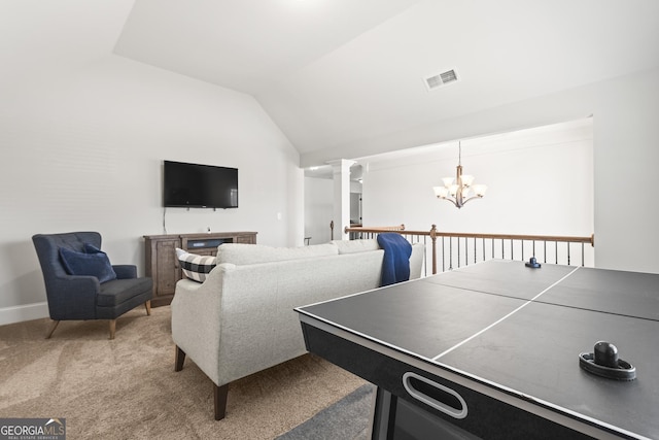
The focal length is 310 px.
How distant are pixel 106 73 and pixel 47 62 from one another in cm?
63

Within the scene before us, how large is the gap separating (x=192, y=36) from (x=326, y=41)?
1616 mm

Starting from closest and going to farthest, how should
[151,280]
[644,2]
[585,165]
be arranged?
[644,2] < [151,280] < [585,165]

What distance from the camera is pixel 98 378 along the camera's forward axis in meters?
2.18

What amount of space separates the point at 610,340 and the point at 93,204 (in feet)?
16.1

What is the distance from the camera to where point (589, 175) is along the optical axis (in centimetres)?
479

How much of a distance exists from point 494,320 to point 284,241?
5.21 metres

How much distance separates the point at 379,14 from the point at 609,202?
118 inches

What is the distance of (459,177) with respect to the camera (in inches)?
193

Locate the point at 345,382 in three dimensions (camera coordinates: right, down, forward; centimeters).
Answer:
(11, 114, 214)

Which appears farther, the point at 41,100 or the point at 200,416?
the point at 41,100

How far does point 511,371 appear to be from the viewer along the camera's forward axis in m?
0.68

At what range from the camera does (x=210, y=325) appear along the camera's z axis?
1742 mm

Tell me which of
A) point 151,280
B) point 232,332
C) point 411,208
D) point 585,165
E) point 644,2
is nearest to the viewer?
point 232,332

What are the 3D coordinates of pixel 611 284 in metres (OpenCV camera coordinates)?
(1.41, 0.32, 1.53)

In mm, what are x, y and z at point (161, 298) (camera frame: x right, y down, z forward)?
(-2222, 1033, 4039)

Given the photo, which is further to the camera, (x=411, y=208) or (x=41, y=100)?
(x=411, y=208)

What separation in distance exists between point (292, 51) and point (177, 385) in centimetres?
382

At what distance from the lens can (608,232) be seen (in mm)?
3055

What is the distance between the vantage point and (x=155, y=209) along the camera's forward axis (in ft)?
14.5

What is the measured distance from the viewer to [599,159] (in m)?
3.07

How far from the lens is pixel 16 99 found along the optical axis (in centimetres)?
343

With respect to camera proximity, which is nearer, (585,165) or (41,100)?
(41,100)
